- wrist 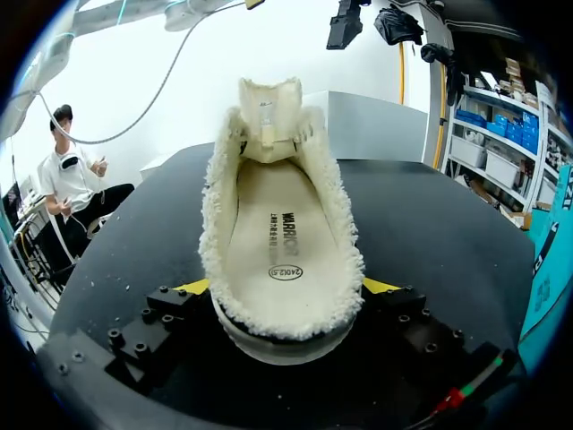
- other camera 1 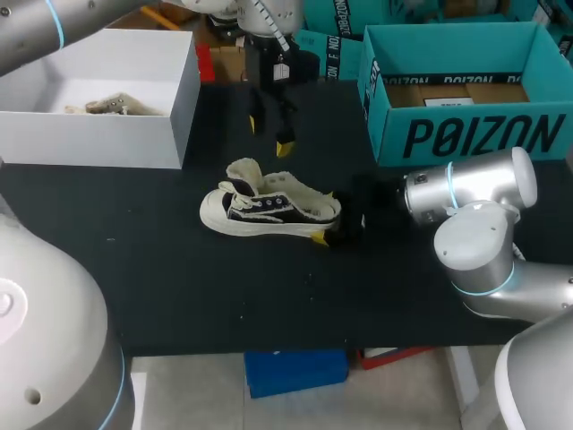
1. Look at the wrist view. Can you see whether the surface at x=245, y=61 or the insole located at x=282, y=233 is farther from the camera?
the surface at x=245, y=61
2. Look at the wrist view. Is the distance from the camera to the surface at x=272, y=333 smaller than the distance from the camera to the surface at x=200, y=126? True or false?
true
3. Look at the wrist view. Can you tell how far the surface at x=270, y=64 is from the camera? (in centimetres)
107.4 cm
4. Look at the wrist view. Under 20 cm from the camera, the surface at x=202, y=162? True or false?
false
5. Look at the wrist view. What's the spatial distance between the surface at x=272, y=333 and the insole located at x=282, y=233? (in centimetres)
7.0 cm
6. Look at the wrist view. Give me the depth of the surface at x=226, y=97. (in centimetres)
115.0 cm
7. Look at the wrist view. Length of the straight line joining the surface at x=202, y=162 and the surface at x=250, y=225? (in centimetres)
32.4 cm
